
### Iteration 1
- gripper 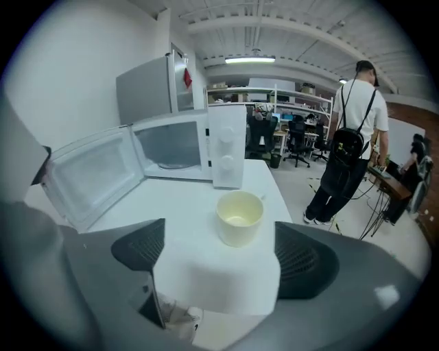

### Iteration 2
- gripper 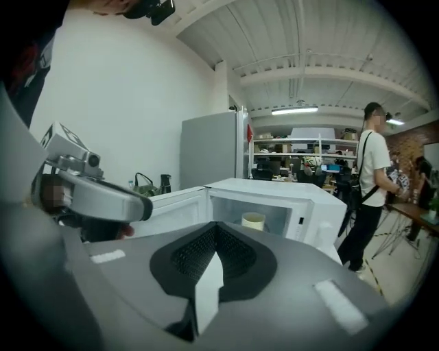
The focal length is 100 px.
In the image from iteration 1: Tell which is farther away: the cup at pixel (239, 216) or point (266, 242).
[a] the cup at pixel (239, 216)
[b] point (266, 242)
a
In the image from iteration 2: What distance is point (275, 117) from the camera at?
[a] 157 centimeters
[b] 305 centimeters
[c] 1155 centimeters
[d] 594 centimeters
b
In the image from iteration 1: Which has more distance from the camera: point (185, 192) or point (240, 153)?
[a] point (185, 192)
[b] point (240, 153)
a
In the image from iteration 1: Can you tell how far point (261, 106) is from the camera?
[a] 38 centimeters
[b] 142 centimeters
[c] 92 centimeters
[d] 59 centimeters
b
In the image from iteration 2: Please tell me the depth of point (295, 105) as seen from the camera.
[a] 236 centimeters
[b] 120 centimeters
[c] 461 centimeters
a
